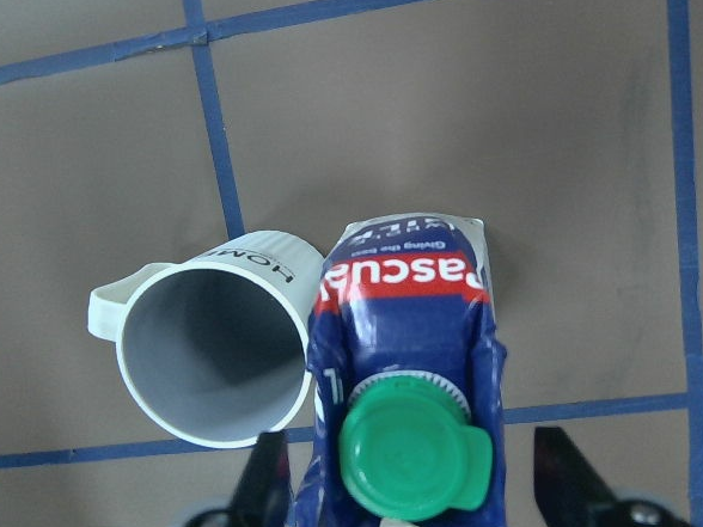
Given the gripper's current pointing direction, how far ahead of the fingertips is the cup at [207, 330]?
Around 0.146 metres forward.
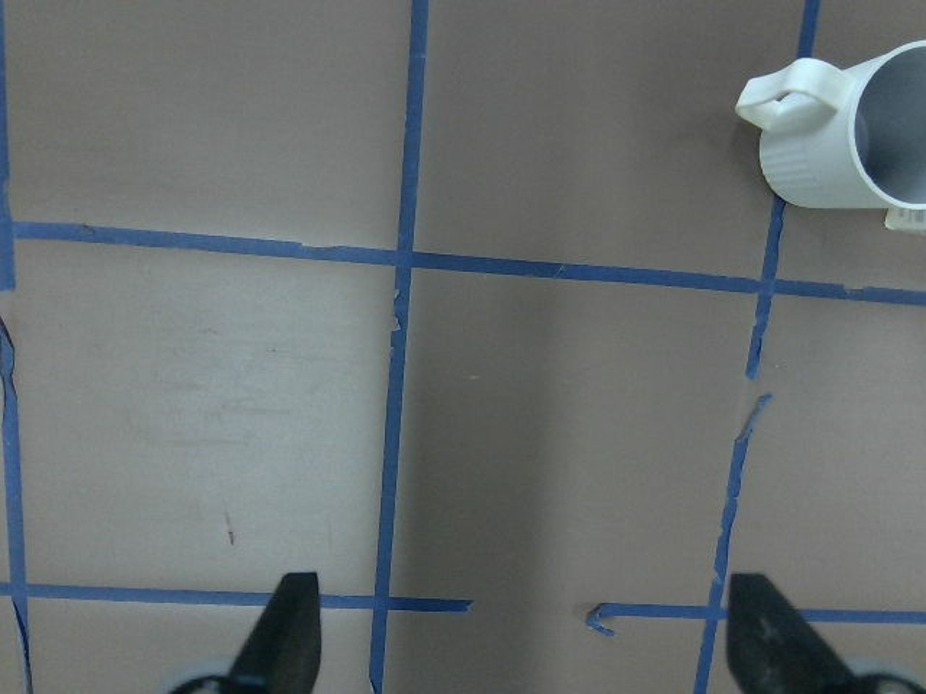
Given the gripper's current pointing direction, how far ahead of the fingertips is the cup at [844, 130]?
Around 0.208 metres forward.
